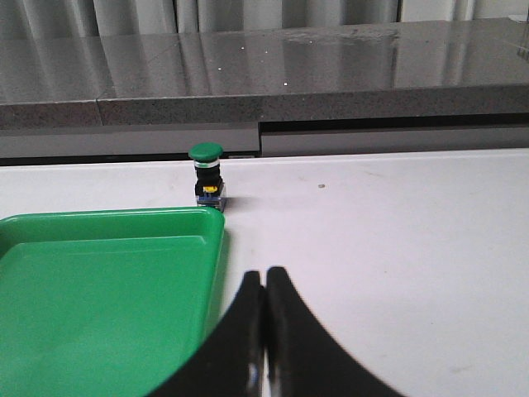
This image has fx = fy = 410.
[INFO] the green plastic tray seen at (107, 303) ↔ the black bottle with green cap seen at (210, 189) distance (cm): 16
